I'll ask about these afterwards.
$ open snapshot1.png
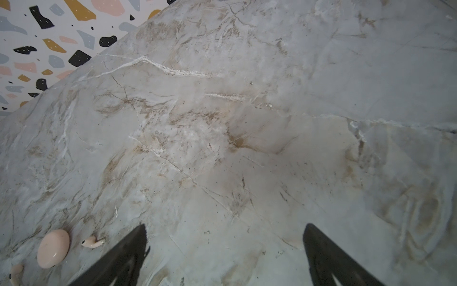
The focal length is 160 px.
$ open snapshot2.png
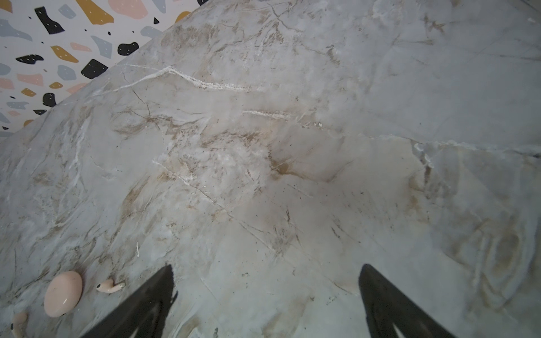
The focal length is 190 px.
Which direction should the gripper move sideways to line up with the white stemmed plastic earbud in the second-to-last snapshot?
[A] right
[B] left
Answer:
B
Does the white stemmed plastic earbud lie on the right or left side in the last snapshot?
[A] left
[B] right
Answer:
A
